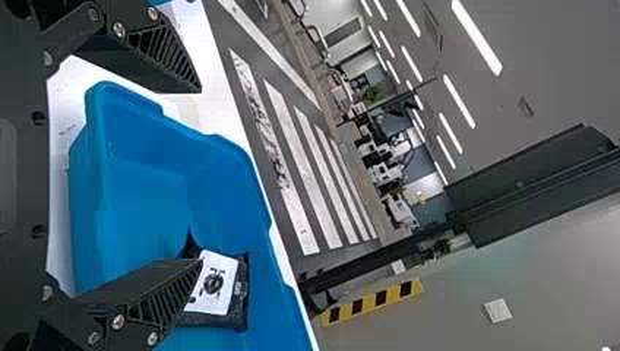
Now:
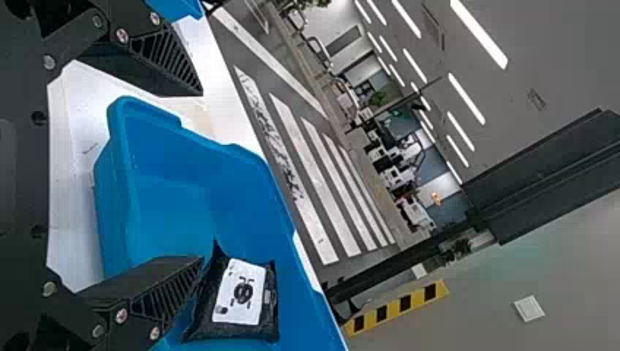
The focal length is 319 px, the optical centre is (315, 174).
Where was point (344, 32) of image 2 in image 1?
[344, 24]
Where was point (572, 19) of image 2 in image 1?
[566, 33]
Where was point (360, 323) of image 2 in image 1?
[335, 315]
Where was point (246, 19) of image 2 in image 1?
[245, 1]
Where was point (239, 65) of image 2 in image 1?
[234, 48]
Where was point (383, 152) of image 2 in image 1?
[373, 148]
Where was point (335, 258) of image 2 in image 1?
[316, 249]
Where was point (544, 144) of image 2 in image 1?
[527, 153]
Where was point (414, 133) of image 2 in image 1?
[405, 131]
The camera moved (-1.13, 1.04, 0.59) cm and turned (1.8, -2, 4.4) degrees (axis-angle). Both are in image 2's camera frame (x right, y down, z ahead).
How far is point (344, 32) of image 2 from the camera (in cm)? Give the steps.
Match in image 1: (344, 24)
Lens distortion: small
With the camera's turn undone = (344, 24) rotated by (-1.8, 2, -4.4) degrees = (344, 33)
Shift in y = 33 - 32 = 1 px, too small to triangulate
Depth by eye ~ 849.2 cm
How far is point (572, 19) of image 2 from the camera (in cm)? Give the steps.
Match in image 1: (566, 33)
Lens distortion: small
With the camera's turn undone = (566, 33) rotated by (-1.8, 2, -4.4) degrees = (569, 22)
Shift in x = 569 - 572 = -3 px, too small to triangulate
Depth by eye ~ 261.3 cm
